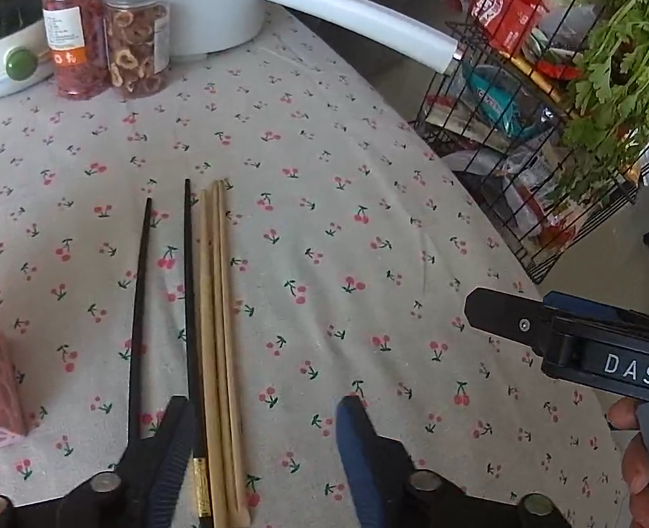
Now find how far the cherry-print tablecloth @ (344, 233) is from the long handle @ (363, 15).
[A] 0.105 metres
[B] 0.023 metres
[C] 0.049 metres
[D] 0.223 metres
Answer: [D] 0.223 metres
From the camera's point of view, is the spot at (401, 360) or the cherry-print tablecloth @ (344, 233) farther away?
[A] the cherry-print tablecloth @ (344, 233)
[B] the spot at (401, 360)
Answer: [A] the cherry-print tablecloth @ (344, 233)
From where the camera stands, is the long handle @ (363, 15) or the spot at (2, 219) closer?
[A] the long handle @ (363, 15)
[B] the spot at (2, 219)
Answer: [B] the spot at (2, 219)
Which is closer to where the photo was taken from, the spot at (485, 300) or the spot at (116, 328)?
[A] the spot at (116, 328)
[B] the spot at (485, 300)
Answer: [B] the spot at (485, 300)
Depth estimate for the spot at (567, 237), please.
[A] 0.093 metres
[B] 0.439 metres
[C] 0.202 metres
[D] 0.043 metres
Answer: [B] 0.439 metres
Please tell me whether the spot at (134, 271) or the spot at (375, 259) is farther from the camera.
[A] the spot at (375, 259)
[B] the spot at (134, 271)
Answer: [A] the spot at (375, 259)
